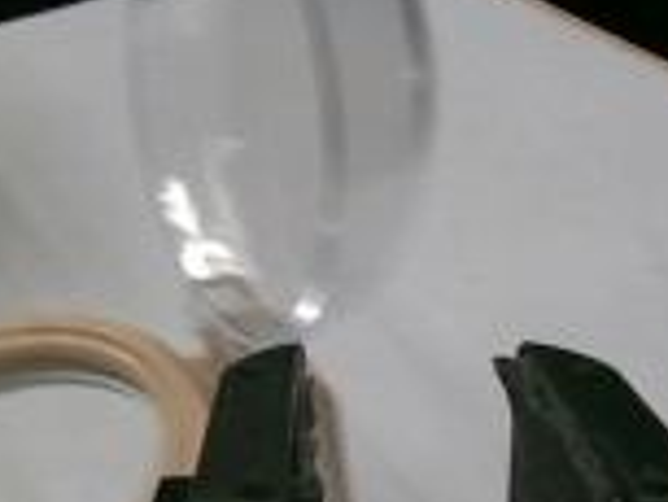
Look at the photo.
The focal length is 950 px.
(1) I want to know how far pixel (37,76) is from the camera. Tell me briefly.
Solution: The camera is separated from pixel (37,76) by 49.4 cm.
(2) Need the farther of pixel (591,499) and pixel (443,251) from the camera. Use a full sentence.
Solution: Between pixel (591,499) and pixel (443,251), the object deeper in the scene is pixel (443,251).
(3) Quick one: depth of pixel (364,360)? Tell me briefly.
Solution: The range from the camera to pixel (364,360) is 32.2 cm.
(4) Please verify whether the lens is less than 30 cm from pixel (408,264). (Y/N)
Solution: N
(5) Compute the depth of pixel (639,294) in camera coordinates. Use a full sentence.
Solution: From where the picture was taken, pixel (639,294) is about 34.3 cm away.
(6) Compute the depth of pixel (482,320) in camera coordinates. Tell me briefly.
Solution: The scene depth at pixel (482,320) is 33.5 cm.
